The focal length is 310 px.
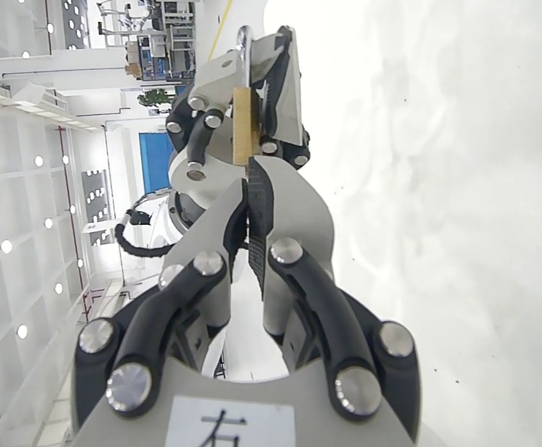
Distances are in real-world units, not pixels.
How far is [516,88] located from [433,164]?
0.291 ft

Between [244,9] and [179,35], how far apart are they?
3071 millimetres

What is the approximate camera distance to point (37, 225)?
500.0 cm

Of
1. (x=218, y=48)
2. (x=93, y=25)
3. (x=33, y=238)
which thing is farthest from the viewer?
(x=93, y=25)

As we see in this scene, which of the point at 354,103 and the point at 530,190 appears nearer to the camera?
the point at 530,190

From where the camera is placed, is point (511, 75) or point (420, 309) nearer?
point (511, 75)

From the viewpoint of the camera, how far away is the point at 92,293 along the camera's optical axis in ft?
20.26

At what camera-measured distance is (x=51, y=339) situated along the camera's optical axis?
206.38 inches

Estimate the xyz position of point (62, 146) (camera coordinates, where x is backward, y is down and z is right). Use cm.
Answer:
(-576.9, -157.0, -428.3)

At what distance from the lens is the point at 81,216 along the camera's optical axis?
6105 millimetres

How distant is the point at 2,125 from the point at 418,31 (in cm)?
596.8

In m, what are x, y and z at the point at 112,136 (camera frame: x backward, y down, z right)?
(-6.086, -1.846, -3.347)

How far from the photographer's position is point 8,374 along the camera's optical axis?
13.481 feet

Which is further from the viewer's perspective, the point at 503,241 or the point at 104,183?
the point at 104,183

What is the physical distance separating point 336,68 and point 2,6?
650.9cm

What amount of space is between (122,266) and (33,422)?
2.90 m

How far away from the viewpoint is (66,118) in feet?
17.17

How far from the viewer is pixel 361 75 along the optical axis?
0.34m

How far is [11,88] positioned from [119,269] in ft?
13.10

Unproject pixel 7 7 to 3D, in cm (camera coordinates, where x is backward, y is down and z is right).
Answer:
(-398.7, -353.4, -435.6)

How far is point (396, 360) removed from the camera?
0.256 ft

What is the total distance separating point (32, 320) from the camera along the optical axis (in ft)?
15.62

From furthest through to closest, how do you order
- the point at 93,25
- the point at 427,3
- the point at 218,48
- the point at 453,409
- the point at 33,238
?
the point at 93,25 > the point at 33,238 > the point at 218,48 > the point at 453,409 > the point at 427,3
